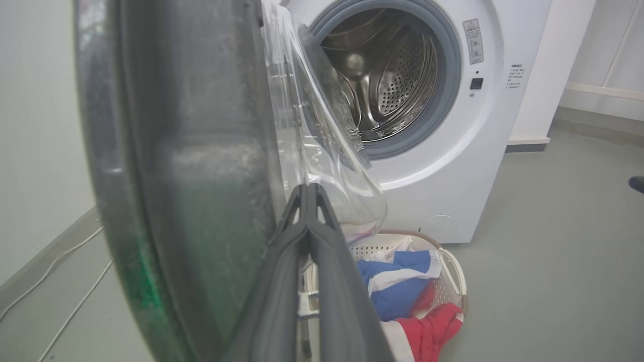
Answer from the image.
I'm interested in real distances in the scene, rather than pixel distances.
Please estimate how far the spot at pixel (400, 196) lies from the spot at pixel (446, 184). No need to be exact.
~11 centimetres
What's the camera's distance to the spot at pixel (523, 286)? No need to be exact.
It's about 62 centimetres away.
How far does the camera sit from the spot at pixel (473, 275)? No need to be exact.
66 centimetres or so.
